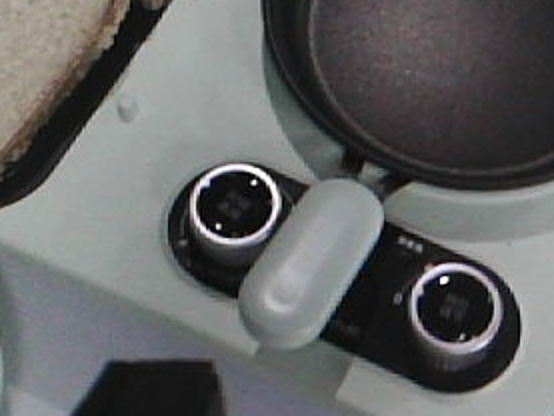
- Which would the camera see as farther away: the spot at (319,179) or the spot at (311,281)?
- the spot at (319,179)
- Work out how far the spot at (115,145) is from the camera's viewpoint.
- 0.376 m
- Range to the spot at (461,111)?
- 0.375 m
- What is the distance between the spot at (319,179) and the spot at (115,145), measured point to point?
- 0.076 m
